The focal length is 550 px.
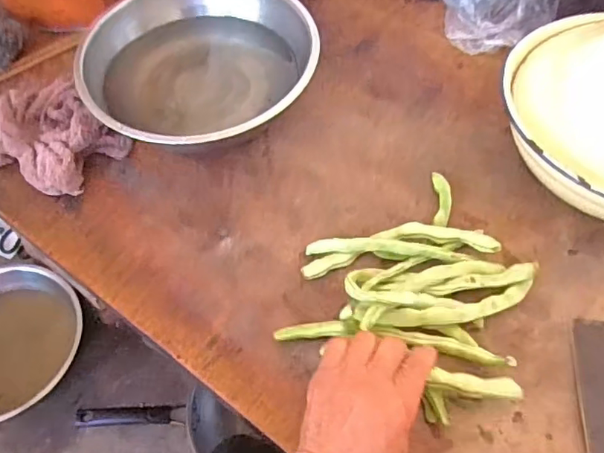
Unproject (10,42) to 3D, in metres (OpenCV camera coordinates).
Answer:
(-0.329, -0.209, 0.608)

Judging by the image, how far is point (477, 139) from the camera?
56.7 centimetres

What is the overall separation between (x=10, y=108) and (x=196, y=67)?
199 mm

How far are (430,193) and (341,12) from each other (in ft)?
0.978

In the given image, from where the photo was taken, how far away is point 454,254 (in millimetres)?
478

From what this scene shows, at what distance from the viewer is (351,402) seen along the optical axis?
371 mm

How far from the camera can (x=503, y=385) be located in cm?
41.4

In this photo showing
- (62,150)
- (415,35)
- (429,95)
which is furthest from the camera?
(415,35)

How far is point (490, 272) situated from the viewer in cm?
47.5

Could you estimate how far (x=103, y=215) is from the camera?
527 mm

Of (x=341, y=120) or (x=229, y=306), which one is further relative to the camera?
(x=341, y=120)

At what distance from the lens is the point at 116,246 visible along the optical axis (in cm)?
50.9

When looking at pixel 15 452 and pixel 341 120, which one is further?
pixel 15 452

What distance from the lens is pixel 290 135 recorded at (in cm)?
57.4

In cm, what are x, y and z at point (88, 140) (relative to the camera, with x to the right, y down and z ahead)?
(-21.5, -8.7, 54.4)

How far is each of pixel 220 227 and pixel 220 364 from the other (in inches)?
5.18

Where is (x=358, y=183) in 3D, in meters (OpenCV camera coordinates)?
(0.054, -0.042, 0.543)

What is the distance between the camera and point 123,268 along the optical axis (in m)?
0.499

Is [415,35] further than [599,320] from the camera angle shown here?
Yes

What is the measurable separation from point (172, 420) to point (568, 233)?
0.731 m

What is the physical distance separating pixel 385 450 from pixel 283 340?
0.129 metres

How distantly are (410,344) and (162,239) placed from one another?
0.247m

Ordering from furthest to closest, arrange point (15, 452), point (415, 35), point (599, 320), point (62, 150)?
point (15, 452)
point (415, 35)
point (62, 150)
point (599, 320)
